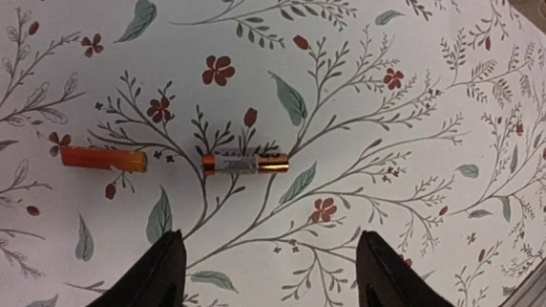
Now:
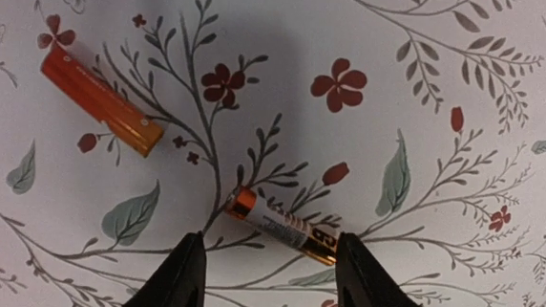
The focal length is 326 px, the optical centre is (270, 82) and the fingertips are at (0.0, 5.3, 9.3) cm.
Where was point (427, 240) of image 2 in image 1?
[346, 122]
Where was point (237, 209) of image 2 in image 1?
[207, 168]
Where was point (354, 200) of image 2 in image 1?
[273, 125]
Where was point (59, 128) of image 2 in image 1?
[90, 194]
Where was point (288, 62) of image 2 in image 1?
[183, 76]
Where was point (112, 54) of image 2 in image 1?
[95, 132]
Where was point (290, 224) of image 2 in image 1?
[242, 157]
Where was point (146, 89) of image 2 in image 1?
[123, 138]
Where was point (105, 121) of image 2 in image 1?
[113, 165]
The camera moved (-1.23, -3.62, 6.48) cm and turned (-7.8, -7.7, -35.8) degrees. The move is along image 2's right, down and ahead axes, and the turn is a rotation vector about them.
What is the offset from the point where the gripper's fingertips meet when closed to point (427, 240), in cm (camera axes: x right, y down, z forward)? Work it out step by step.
Match in image 1: (346, 122)
Lens distortion: too large to triangulate
Depth by eye: about 11.2 cm
Right of the camera: about 6.4 cm
Down from the camera: about 6.4 cm
From the fingertips = (right, down, depth) - fingertips = (6.4, 6.4, 11.2) - (0.0, 5.3, 9.3) = (6.4, 1.1, 1.9) cm
Is that point where the fingertips would close? no
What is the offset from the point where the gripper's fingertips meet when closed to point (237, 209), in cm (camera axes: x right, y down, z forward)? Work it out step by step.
Match in image 1: (207, 168)
Lens distortion: small
Corrected for the turn = (207, 168) rotated by (7.8, 7.7, 35.8) degrees = (226, 86)
Shift in y = 86 - 209 = -123 px
Pixels from centre = 86 - 82 = 4 px
Depth = (focal length * move down - pixels from centre * move ahead) / shift = (326 * (-3.62) - 4 * 6.48) / (-123) = (-1180.12 - 25.92) / (-123) = -1206.04 / (-123) = 9.8 cm
Right of the camera: about -1.1 cm
Down from the camera: about 4.1 cm
From the fingertips = (right, down, depth) - fingertips = (-1.1, 4.1, 9.8) - (0.0, 5.3, 9.3) = (-1.1, -1.2, 0.5) cm
Is that point where the fingertips would close? maybe
